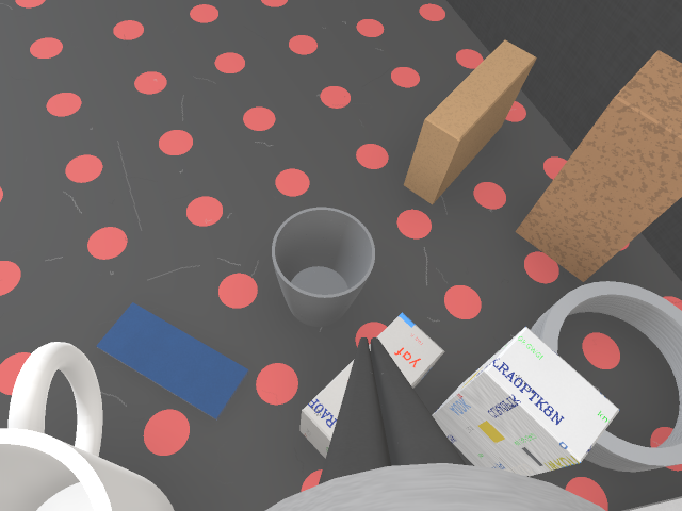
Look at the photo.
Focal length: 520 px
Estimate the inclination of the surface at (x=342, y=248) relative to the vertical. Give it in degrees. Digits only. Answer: 8
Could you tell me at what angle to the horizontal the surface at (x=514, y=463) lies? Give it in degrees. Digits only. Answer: 90
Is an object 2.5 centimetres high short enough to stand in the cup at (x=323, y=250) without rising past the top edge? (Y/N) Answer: Y
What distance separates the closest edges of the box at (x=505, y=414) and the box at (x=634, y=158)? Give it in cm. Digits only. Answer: 9.8
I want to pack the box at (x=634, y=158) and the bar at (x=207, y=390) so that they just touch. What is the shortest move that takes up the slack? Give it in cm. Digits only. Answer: 17.5
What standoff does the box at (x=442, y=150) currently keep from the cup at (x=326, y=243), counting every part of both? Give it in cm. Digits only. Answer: 6.9
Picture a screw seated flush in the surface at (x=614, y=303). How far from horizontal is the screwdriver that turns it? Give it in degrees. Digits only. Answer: 0
